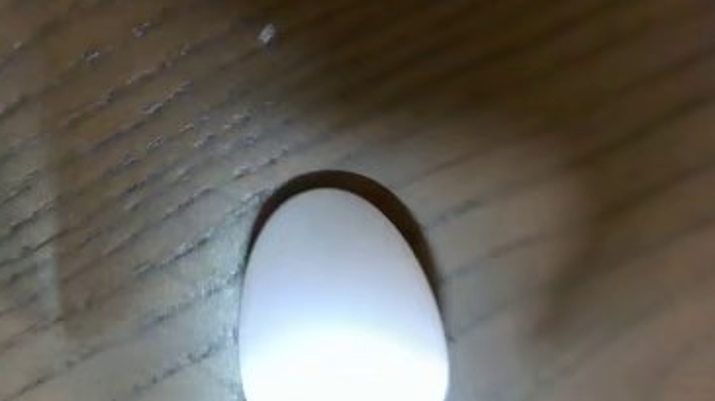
Is it more than 70 millimeters from the camera to the point at [294, 323]? Format: JSON

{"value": true}

how far apart the point at [161, 155] and the point at [324, 378]
In mm, please. Roughly is fine. Format: JSON

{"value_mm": 43}

distance from the point at [147, 157] to the point at [506, 139] (mm)? Roughly is fine. Format: JSON

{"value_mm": 51}

Depth of the point at [147, 157] from the viewer (mm)? Roughly is fine. Format: JSON

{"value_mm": 90}

How distant is the point at [294, 323] from the point at [353, 122] (mm)? Roughly is fine. Format: JSON

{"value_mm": 31}

